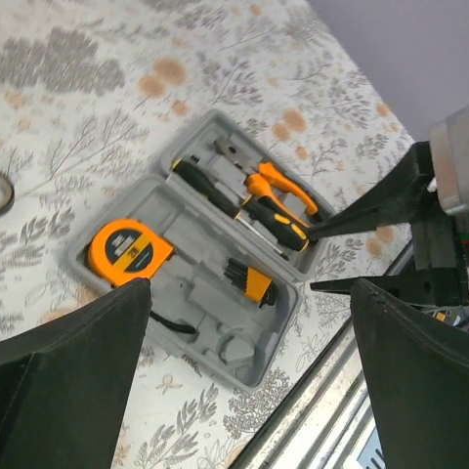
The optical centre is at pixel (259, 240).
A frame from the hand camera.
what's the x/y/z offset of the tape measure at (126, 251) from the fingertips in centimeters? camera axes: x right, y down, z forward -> -10.7, -0.8, 17.1
